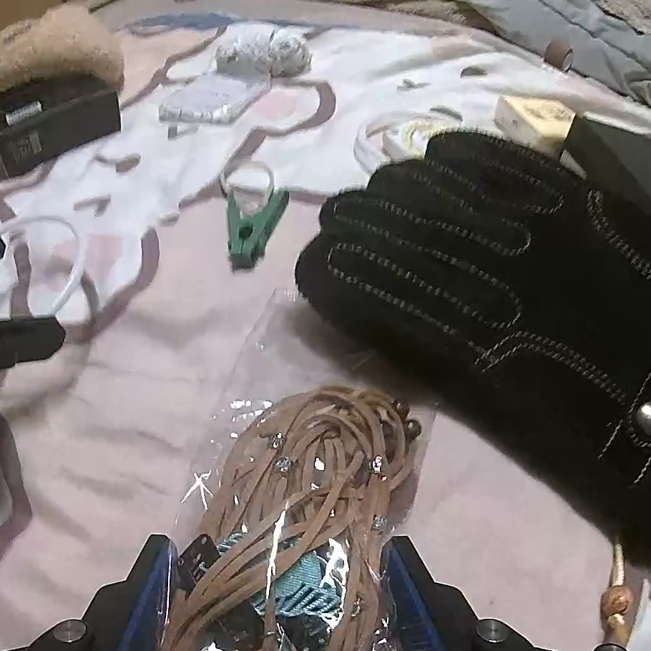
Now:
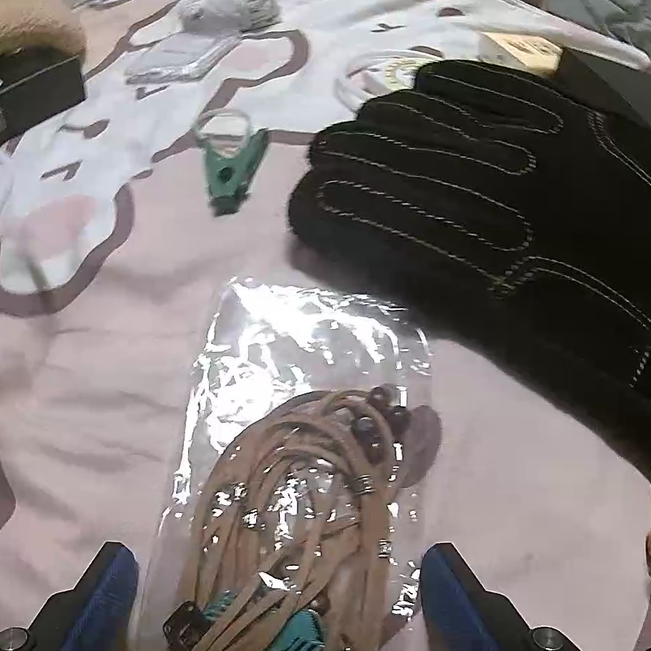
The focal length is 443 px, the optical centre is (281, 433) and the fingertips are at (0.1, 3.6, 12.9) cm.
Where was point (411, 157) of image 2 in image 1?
[416, 229]
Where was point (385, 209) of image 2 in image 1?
[387, 279]
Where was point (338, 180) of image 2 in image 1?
[346, 246]
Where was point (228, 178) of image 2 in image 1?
[247, 236]
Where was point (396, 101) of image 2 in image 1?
[407, 170]
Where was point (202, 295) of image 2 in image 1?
[216, 346]
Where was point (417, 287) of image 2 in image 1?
[411, 356]
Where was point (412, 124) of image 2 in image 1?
[419, 195]
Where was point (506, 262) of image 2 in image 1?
[495, 336]
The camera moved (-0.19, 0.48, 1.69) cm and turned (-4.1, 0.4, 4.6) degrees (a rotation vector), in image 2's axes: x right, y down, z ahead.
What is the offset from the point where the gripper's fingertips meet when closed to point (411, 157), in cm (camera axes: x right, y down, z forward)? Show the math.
Match in image 1: (416, 229)
Lens distortion: too large to triangulate
Depth ≈ 13.4 cm
Right of the camera ≈ 4.8 cm
Down from the camera ≈ -10.1 cm
From the fingertips = (right, down, depth) − fingertips = (4.8, -10.1, 13.4) − (0.1, 3.6, 12.9) = (4.7, -13.7, 0.5) cm
Between the fingers? no
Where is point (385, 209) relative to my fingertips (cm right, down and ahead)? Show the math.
Match in image 1: (387, 279)
Lens distortion: too large to triangulate
Depth ≈ 12.6 cm
Right of the camera ≈ 3.3 cm
Down from the camera ≈ -7.1 cm
From the fingertips = (right, down, depth) − fingertips = (3.3, -7.1, 12.6) − (0.1, 3.6, 12.9) = (3.2, -10.7, -0.3) cm
Between the fingers? no
